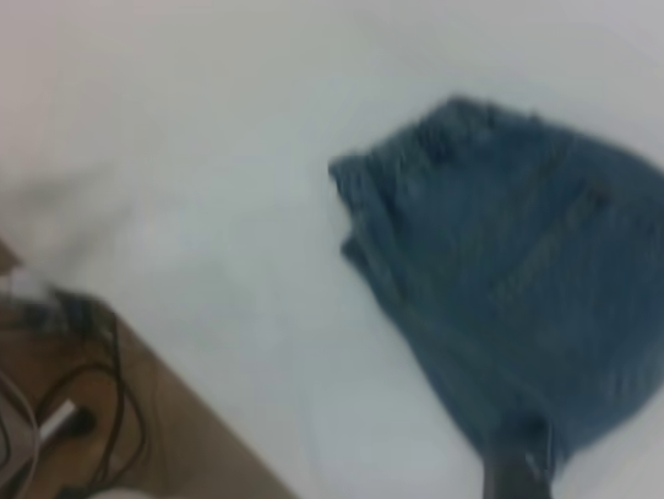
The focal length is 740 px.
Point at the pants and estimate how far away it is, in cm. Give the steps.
Position in the image: (553, 270)
Edges: (439, 105), (652, 393)
Span in pixels = √((652 - 439)² + (393 - 105)²) = 358 px
True span ≈ 27.2 cm
Distance = focal length × true span / span in pixels = 740 × 27.2 / 358 = 56.2 cm
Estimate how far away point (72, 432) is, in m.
0.572
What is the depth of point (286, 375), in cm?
56.1
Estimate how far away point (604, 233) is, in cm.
53.6
